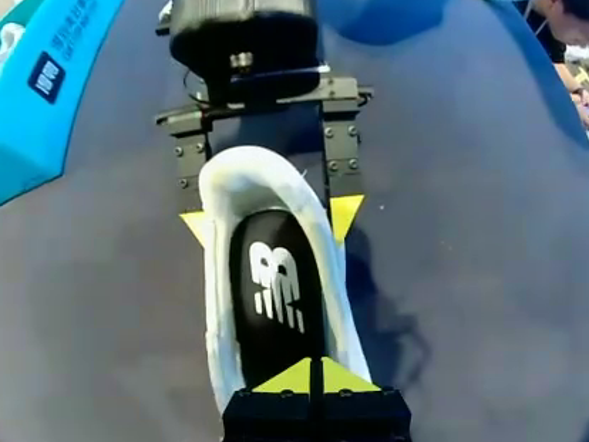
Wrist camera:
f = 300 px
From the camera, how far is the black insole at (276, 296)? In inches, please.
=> Estimated at 6.8 inches.
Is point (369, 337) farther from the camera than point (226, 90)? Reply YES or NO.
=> YES
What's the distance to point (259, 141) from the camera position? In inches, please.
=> It's roughly 10.1 inches from the lens.
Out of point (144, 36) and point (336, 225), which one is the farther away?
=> Point (144, 36) is the more distant one.
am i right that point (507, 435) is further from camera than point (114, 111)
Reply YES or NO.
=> NO
